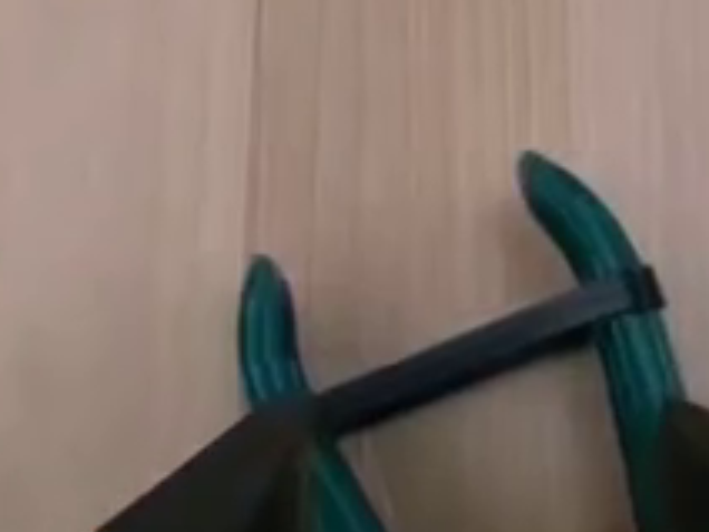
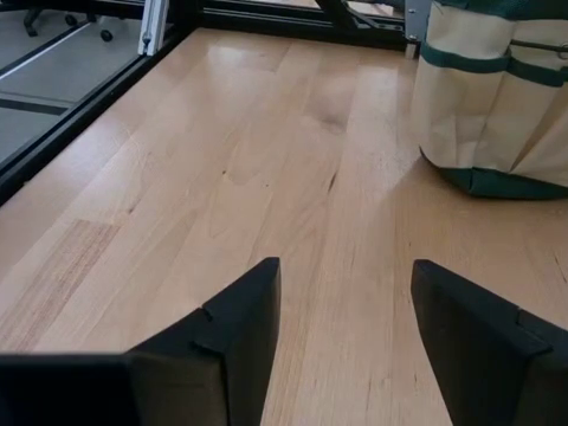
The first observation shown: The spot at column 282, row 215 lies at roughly 0.154m from the camera.
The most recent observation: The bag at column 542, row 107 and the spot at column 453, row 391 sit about 0.234m from each other.
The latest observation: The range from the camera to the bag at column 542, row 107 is 0.238m.
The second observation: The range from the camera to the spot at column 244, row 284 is 0.088m.
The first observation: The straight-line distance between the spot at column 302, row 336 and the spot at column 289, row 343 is 0.004m.
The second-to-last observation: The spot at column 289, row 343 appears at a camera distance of 0.146m.
